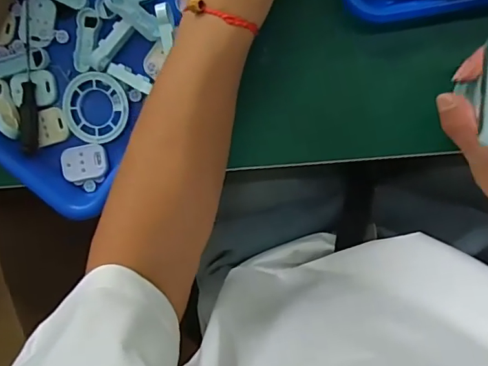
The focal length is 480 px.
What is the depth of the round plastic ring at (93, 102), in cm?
39.4
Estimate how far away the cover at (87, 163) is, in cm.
40.6
